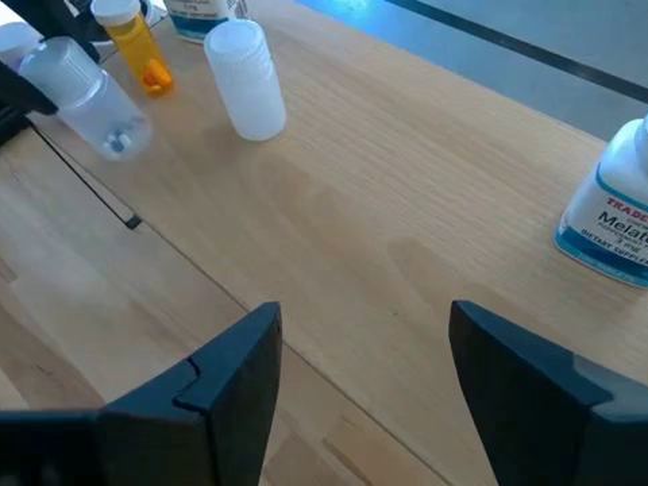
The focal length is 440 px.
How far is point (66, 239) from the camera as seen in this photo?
43.2cm

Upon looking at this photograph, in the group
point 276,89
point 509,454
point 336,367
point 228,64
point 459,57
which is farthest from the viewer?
point 459,57

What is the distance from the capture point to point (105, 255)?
418mm

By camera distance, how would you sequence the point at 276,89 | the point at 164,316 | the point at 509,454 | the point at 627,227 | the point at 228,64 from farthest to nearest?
1. the point at 164,316
2. the point at 276,89
3. the point at 228,64
4. the point at 627,227
5. the point at 509,454

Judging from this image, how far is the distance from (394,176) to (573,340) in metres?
0.120

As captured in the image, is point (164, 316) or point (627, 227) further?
point (164, 316)

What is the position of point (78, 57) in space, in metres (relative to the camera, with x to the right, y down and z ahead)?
(-0.127, -0.097, 0.227)

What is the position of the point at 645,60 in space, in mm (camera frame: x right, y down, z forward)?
(1181, -671, 1565)

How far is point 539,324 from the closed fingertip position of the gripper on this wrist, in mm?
123

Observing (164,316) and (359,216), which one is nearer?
(359,216)

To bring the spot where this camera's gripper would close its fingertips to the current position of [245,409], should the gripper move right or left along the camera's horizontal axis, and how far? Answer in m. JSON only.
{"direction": "left", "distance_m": 0.026}

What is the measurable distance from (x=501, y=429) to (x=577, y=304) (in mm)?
144

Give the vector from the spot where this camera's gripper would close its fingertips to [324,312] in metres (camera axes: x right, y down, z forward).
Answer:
(-0.012, 0.015, 0.102)

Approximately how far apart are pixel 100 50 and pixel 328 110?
18.5 cm

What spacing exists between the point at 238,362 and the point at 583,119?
1716 millimetres

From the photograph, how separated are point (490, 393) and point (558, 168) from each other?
19.0cm

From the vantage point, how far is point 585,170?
232 millimetres

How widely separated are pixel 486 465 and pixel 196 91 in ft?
0.892

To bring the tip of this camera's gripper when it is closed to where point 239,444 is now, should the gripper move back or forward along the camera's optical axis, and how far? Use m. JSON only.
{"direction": "back", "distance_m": 0.037}

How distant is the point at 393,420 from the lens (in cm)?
18.4

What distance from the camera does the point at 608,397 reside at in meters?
0.060

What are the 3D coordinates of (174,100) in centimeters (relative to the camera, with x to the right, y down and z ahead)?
(-9.9, -9.5, 29.2)

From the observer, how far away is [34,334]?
38.5 cm

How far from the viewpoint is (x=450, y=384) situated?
189 mm

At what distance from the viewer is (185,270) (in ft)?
1.313

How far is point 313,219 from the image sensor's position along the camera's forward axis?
237mm

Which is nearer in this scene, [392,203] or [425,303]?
[425,303]
